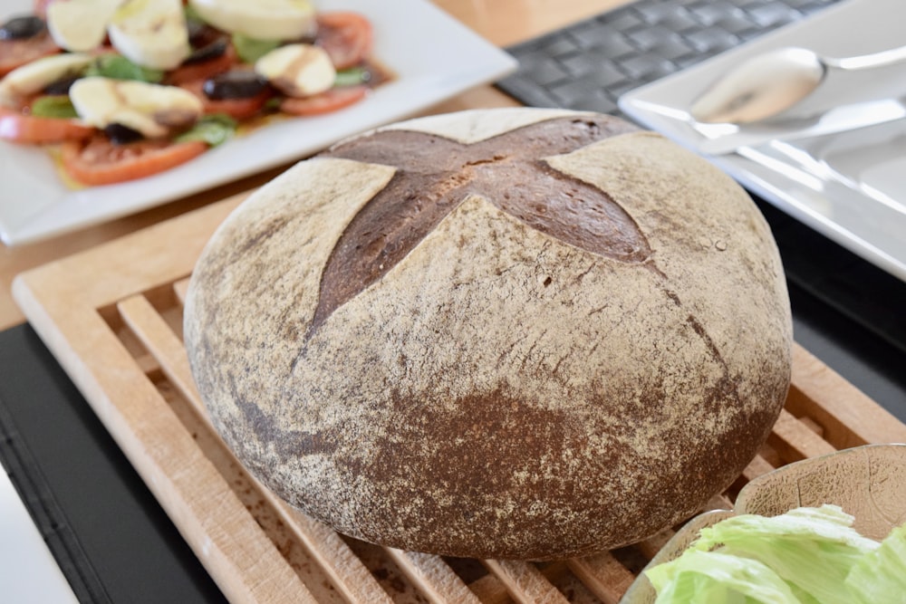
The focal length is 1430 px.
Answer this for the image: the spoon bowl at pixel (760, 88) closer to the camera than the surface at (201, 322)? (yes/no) No
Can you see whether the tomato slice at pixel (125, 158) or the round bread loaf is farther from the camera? tomato slice
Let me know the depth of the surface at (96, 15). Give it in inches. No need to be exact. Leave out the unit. 32
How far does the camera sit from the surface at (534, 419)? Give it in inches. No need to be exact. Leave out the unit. 19
